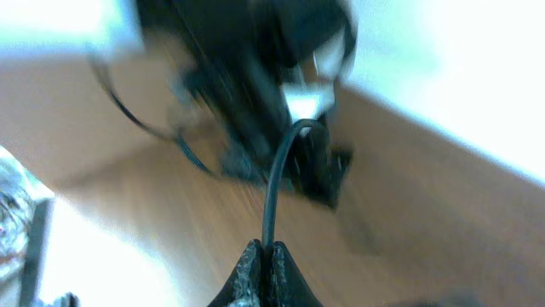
**Question:** Tell me the distance between the camera and the spot at column 323, row 36.
A. 20 cm
B. 35 cm
**Answer:** A. 20 cm

**Question:** How far does the spot at column 63, row 56 lie from the point of view of this shot?
A. 30 cm
B. 56 cm
C. 102 cm
D. 186 cm
**Answer:** B. 56 cm

**Question:** Next: depth of the spot at column 100, row 176 minus depth of the spot at column 486, row 122.
A. 49 cm
B. 20 cm
C. 31 cm
**Answer:** B. 20 cm

**Question:** What depth would a depth sensor at the camera report for the spot at column 290, row 272?
A. 10 cm
B. 7 cm
**Answer:** B. 7 cm

**Question:** please estimate depth for the spot at column 220, row 280
A. 42 cm
B. 19 cm
C. 9 cm
**Answer:** A. 42 cm

**Question:** The spot at column 263, row 167 is how far from the camera?
A. 16 cm
B. 40 cm
C. 25 cm
D. 63 cm
**Answer:** C. 25 cm

**Question:** What is the Euclidean distance between the spot at column 486, row 122 and the spot at column 63, row 56?
A. 201 cm
B. 313 cm
C. 82 cm
D. 128 cm
**Answer:** C. 82 cm

